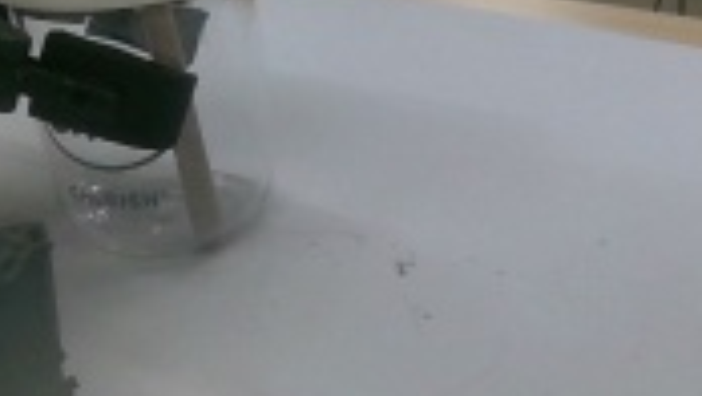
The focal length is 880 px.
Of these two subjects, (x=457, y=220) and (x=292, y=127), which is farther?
(x=292, y=127)

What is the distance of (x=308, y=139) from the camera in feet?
1.129

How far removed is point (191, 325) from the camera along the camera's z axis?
247mm

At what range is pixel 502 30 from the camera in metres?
0.444

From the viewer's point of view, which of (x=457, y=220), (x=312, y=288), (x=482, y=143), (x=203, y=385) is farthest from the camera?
(x=482, y=143)

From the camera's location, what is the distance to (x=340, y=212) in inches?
11.70

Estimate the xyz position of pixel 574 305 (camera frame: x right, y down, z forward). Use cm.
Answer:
(6.4, 3.1, 24.9)

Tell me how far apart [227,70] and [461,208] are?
9.3 centimetres

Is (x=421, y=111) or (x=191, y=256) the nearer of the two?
(x=191, y=256)

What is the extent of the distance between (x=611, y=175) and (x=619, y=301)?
0.076 meters

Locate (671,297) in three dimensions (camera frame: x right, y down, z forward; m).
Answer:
(0.092, 0.028, 0.250)

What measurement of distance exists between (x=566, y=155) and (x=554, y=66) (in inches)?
3.44

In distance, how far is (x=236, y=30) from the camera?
0.254 meters

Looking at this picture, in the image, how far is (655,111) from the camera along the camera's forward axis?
35.8 cm

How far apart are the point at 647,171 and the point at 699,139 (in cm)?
3.7

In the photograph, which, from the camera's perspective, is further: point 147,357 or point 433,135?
point 433,135

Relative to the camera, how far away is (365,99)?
37.8cm

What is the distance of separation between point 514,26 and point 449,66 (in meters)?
0.063

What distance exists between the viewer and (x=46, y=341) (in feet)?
0.299

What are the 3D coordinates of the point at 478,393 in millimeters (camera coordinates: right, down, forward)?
(32, 49, 218)

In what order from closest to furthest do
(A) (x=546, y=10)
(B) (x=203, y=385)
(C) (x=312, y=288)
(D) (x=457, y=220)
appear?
(B) (x=203, y=385) → (C) (x=312, y=288) → (D) (x=457, y=220) → (A) (x=546, y=10)

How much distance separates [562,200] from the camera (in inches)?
11.78

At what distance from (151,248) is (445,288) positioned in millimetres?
92
